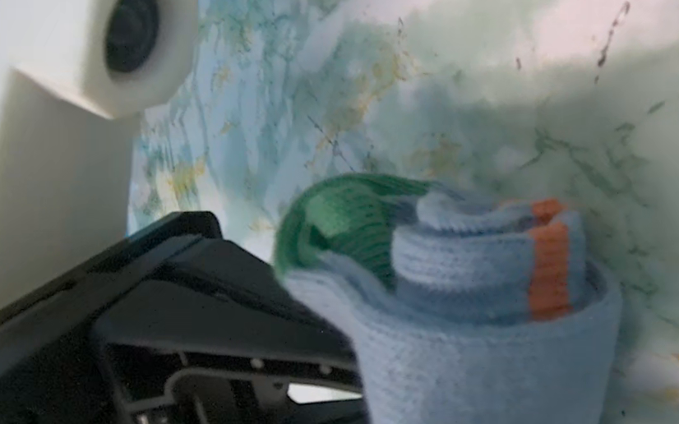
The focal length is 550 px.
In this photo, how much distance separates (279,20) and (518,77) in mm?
137

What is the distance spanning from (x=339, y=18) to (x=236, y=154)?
124mm

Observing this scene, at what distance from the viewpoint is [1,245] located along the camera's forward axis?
14.4 cm

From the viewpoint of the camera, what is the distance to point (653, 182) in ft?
0.308

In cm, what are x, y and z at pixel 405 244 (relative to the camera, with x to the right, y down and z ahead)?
(1.2, 0.5, 9.4)

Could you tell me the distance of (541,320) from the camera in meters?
0.086

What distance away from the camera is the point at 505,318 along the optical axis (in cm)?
8.7

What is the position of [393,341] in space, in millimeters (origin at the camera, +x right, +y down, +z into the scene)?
(9, 20, 88)

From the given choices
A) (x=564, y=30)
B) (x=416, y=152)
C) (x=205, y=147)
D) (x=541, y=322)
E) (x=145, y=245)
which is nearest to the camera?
(x=541, y=322)

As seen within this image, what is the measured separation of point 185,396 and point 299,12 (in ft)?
0.458

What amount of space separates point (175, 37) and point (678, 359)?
127mm

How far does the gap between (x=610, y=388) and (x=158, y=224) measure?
14.5cm

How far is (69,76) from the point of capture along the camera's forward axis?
123 millimetres

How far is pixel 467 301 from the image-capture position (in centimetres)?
8.8

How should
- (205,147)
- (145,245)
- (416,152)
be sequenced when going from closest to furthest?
(416,152)
(145,245)
(205,147)

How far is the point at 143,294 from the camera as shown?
0.479ft

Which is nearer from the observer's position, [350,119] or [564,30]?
[564,30]

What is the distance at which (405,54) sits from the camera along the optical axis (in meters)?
0.164

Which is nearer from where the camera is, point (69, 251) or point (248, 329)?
point (248, 329)

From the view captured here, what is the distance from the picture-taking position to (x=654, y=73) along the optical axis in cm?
9.2

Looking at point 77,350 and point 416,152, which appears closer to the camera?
point 77,350

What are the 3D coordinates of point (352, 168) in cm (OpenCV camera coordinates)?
(0.7, -1.4, 20.0)

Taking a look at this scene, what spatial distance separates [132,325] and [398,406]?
0.072m
